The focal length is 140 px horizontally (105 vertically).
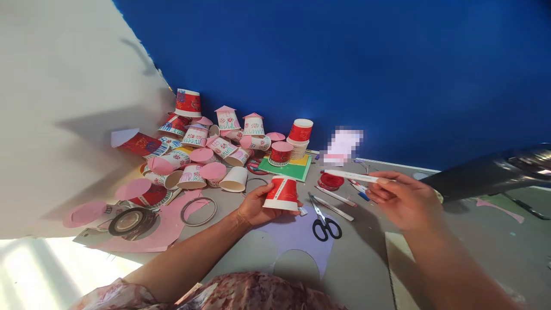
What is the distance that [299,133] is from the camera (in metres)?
0.388

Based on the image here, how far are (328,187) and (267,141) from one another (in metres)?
0.251

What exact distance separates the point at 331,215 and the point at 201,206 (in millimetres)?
333

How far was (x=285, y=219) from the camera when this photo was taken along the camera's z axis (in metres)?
0.337

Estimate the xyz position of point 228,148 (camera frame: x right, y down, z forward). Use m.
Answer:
(-0.125, -0.031, 0.404)

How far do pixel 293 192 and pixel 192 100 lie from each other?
1.351ft

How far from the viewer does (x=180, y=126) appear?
0.408 metres

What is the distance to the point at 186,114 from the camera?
40.2cm

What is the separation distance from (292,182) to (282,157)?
14.2cm

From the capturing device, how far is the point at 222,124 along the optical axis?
0.406 meters

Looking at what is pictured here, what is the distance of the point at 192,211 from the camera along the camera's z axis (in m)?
0.346

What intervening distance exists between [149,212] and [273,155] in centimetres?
35.8

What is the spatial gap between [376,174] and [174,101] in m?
0.567

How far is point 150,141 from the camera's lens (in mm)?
340

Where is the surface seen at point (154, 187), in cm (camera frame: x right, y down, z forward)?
(-27.8, 9.8, 33.0)

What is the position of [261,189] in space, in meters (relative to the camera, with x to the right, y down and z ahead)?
(-0.019, 0.091, 0.282)

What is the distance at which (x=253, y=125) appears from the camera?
0.398m

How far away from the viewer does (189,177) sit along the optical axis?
13.77 inches
